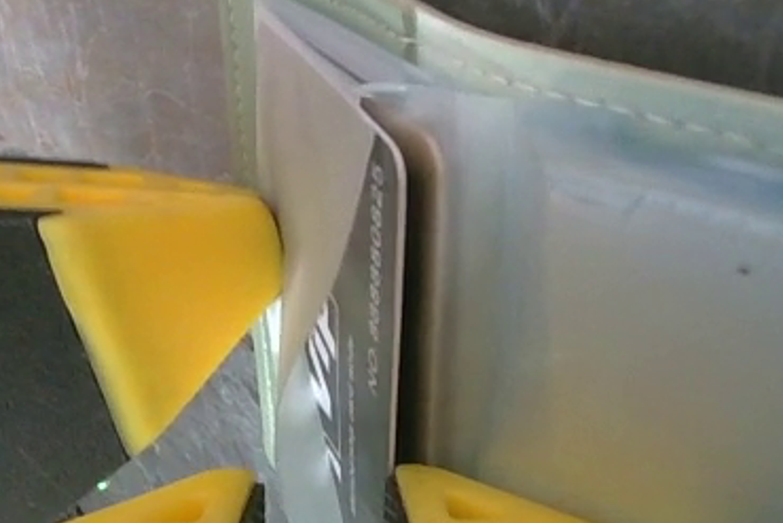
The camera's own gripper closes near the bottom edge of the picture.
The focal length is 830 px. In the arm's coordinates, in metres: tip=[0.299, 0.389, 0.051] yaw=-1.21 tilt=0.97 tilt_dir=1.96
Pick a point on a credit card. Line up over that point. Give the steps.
Credit card: pixel (346, 335)
Spot straight below the gripper: (406, 459)
Gap right in the image ~ -0.016 m
Gap up in the image ~ 0.007 m
Image right, in the arm's axes = (cos(yaw), sin(yaw)) = (cos(-1.21), sin(-1.21)) = (0.353, -0.936)
Image up, in the arm's axes = (-sin(yaw), cos(yaw)) = (0.936, 0.353)
Move = gap right * image right + gap up * image up = -0.016 * (0.353, -0.936) + 0.007 * (0.936, 0.353) = (0.001, 0.017) m
New position = tip + move = (0.299, 0.389) + (0.001, 0.017) = (0.300, 0.406) m
Length of the move = sqrt(0.001**2 + 0.017**2) = 0.017 m
Lined up before the move (within 0.02 m)? 0.017 < 0.02, so yes
